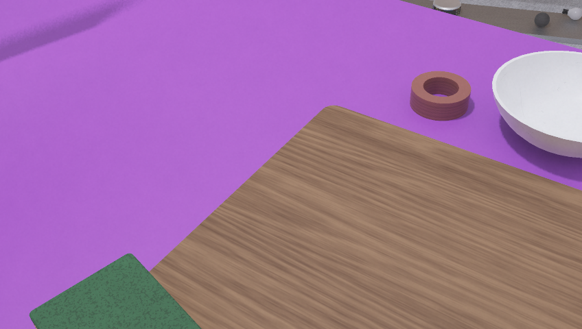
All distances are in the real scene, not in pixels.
the spot at pixel <554, 51> distance from the spot at pixel <180, 323> - 413 mm
the spot at pixel <138, 298> to the spot at pixel <426, 112> straight line - 310 mm
viewer distance to the spot at pixel <180, 323> - 357 mm
true distance the spot at pixel <163, 305> to the spot at pixel <153, 279> - 22 mm
